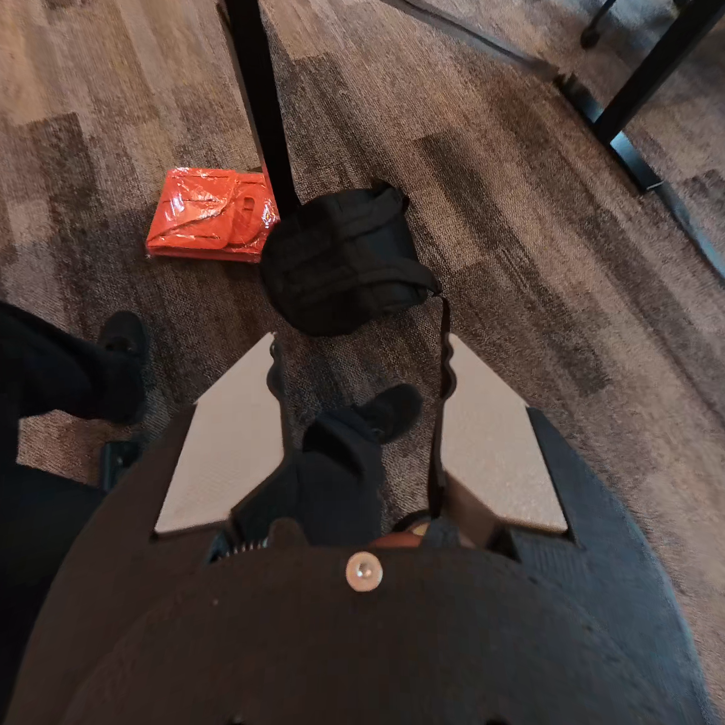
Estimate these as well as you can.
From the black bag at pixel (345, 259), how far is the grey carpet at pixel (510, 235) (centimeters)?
60.3 centimeters

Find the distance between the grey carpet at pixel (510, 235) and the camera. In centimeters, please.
99.0 centimeters

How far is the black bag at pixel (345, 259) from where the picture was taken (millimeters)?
738 millimeters

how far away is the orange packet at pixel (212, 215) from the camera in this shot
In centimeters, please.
84.7 centimeters

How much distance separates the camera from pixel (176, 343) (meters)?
0.827 meters

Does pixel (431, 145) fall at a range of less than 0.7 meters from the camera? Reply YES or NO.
NO

